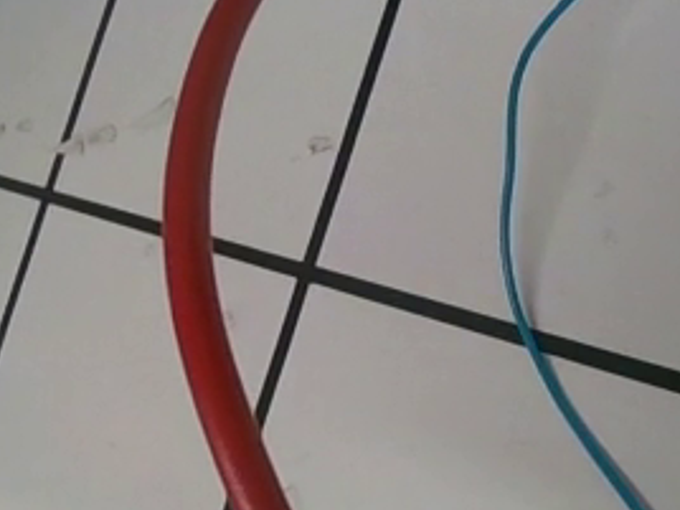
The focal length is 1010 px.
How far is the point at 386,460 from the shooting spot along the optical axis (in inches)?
8.34

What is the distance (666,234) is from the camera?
190mm

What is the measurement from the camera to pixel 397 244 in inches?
8.76

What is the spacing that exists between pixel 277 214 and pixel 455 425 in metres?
0.071

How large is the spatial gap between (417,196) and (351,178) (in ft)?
0.062

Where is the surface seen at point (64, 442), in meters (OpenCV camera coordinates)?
(-0.074, 0.050, 0.267)

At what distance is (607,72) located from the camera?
204mm

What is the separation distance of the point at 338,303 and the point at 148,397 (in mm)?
60

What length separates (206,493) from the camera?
0.774 feet

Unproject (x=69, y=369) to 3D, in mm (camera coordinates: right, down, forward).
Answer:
(-74, 31, 272)

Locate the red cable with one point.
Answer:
(199, 173)

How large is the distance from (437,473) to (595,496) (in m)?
0.033

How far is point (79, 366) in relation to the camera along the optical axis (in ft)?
0.884

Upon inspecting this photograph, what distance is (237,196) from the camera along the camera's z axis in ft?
0.828

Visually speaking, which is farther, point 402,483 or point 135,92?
point 135,92

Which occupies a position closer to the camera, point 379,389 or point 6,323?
point 379,389

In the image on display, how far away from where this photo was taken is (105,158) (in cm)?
28.3
